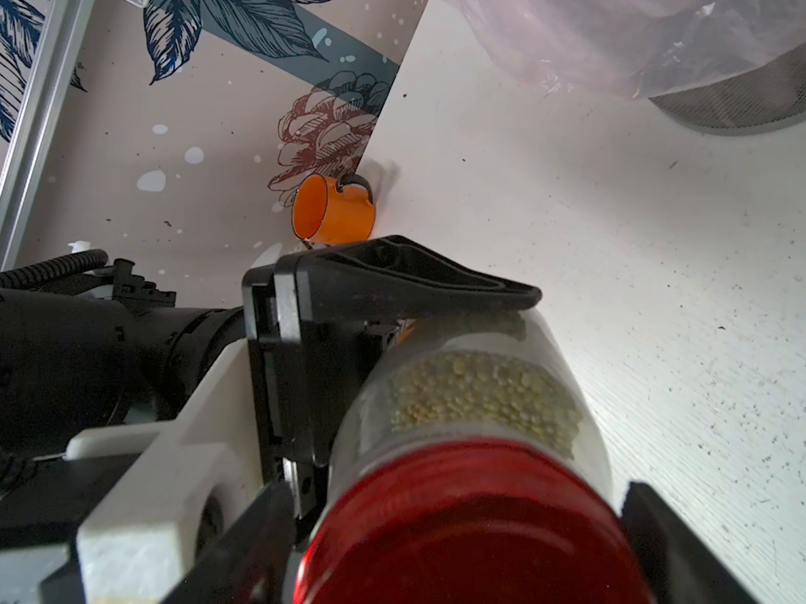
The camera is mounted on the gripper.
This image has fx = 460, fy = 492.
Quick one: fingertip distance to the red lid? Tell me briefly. Distance from the fingertips to the red lid: 26 millimeters.
